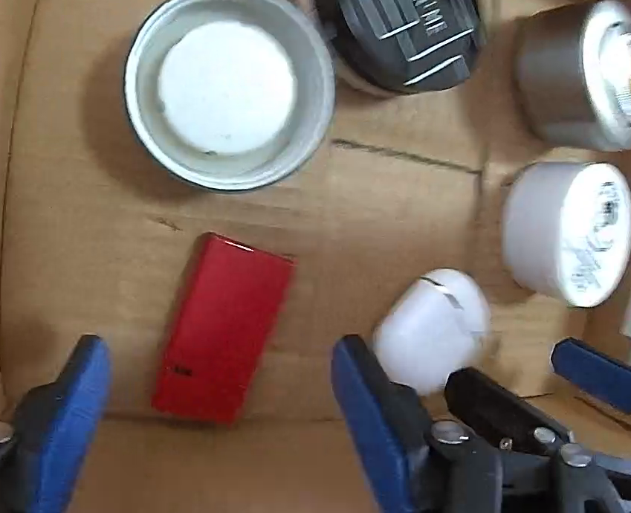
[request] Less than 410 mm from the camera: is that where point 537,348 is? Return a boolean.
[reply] True
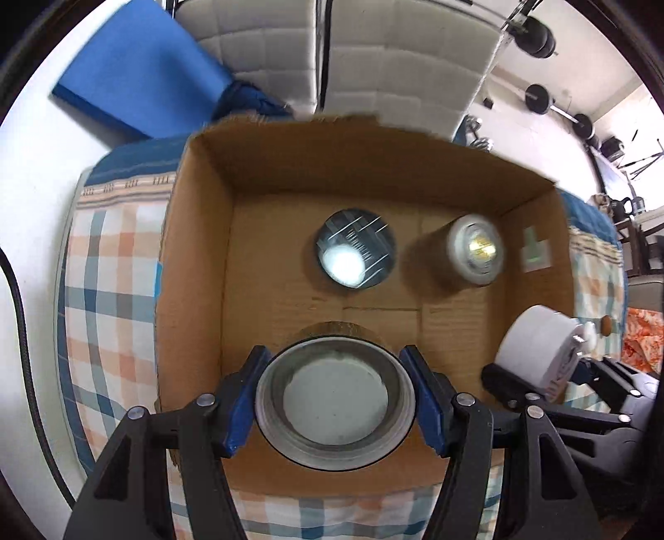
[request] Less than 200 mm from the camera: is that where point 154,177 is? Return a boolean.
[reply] False
